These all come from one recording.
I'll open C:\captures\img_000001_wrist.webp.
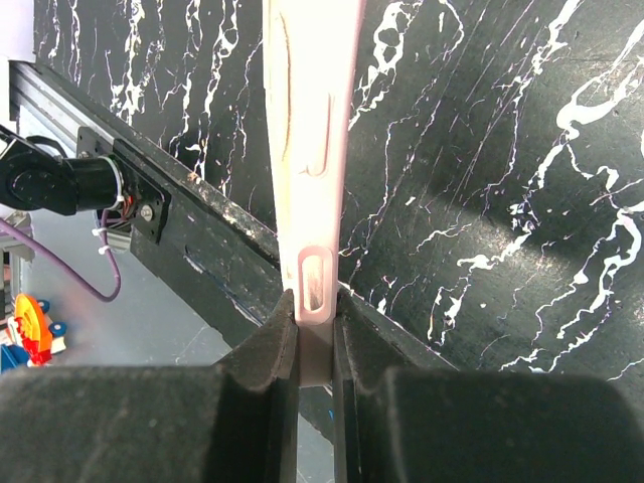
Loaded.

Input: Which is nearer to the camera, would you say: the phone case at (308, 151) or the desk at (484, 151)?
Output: The phone case
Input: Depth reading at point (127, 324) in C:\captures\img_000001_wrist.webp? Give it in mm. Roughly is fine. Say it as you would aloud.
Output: Five hundred sixty-one millimetres
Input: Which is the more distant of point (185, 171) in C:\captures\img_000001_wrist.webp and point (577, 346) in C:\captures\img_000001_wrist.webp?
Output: Point (185, 171) in C:\captures\img_000001_wrist.webp
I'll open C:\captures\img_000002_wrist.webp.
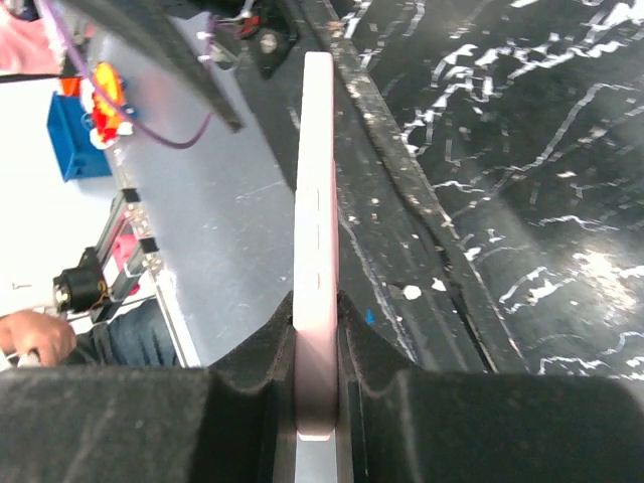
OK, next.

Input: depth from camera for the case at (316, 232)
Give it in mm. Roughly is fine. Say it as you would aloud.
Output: One hundred eighteen millimetres
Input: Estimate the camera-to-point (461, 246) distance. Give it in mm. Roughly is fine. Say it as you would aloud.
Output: Three hundred seventeen millimetres
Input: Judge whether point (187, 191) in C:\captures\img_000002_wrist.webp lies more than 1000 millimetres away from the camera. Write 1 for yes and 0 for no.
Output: 0
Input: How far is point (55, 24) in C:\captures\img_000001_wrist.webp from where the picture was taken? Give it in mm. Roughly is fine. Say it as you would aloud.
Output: Five hundred eleven millimetres
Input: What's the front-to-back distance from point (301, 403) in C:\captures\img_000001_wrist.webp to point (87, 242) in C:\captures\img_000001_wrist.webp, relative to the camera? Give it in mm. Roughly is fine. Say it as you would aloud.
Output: One hundred ninety-nine millimetres
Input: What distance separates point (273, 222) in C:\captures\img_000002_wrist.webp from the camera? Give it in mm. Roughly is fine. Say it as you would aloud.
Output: Four hundred seventy-nine millimetres
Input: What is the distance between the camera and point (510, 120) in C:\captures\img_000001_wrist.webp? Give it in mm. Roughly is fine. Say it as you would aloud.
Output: Two hundred thirty-three millimetres
